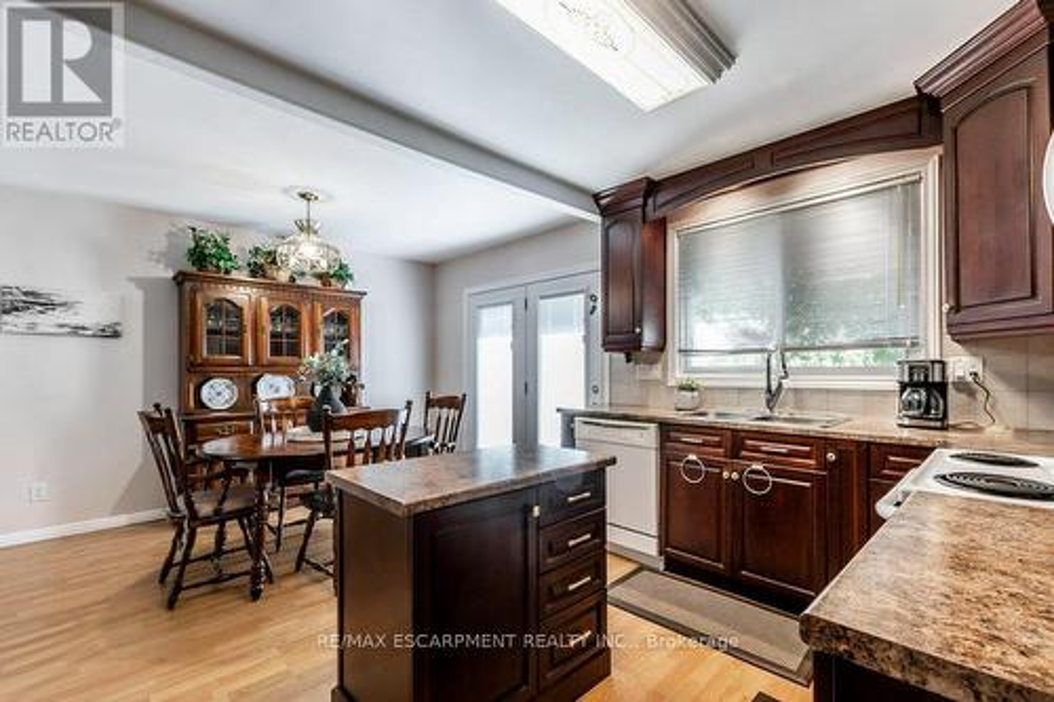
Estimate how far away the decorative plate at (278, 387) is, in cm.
429.7
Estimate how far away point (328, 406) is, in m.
3.16
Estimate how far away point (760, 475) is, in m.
2.48
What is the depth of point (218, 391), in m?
3.98
